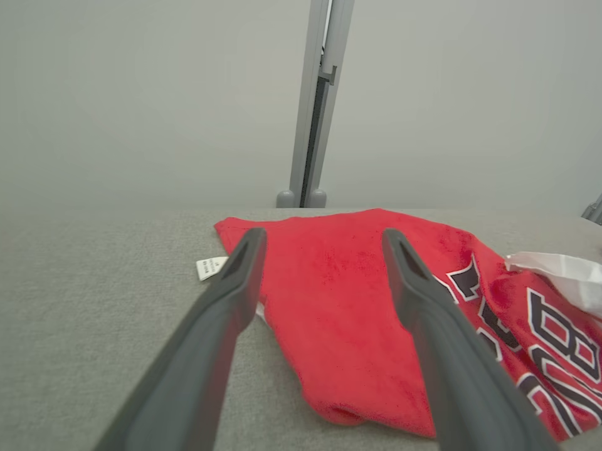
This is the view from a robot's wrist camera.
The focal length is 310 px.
> Determine whether point (478,284) is positioned at a distance of less than 520 millimeters from the camera.
[A] No
[B] Yes
[B]
> Less than 120 millimeters from the camera: is that where the garment at (342,301) is?
[A] No
[B] Yes
[A]
> How far away does point (411,66) sit from the point where this was shot?
[A] 381 millimeters
[B] 250 millimeters
[C] 582 millimeters
[C]
> Could you estimate how far point (185,405) is from the camera?
[A] 39 millimeters
[B] 60 millimeters
[C] 26 millimeters
[B]
> What's the distance to point (64,218) from the camera position?
[A] 695 millimeters
[B] 326 millimeters
[B]
